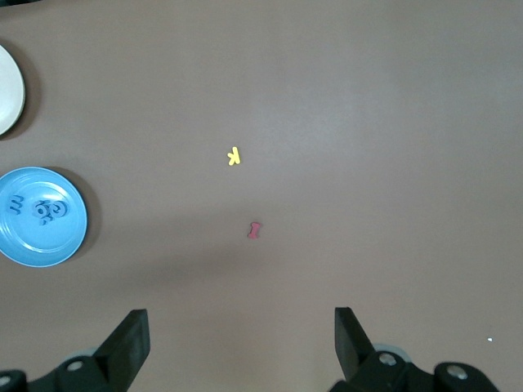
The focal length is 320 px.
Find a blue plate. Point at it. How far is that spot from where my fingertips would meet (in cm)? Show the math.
Where the fingertips would meet: pixel (242, 312), depth: about 16.4 cm
Blue plate: pixel (42, 207), depth: about 61.5 cm
Ahead = object depth - fingertip depth = 61.5 - 16.4 = 45.1 cm
Right of the fingertips: about -42.2 cm
Down from the fingertips: about -3.9 cm
Total distance = sqrt(ahead^2 + right^2 + down^2) = sqrt(45.1^2 + (-42.2)^2 + (-3.9)^2) = 61.9 cm
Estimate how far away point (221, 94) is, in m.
0.608
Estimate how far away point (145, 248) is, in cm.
64.1
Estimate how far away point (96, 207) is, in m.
0.631
